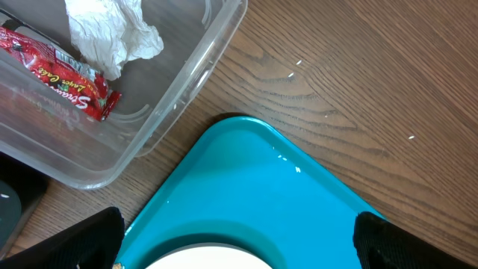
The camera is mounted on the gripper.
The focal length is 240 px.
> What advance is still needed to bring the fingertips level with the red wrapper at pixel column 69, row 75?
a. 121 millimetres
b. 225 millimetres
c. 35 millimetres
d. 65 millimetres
a. 121 millimetres
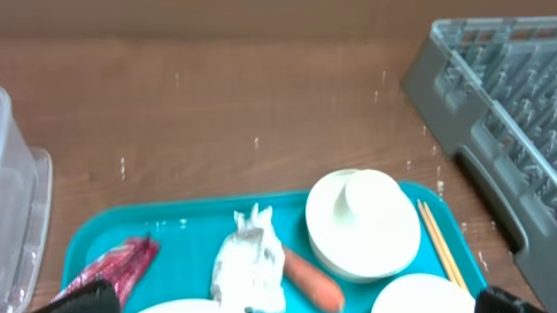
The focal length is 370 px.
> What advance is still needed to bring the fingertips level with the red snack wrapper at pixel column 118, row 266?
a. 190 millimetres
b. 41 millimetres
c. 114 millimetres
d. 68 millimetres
a. 190 millimetres
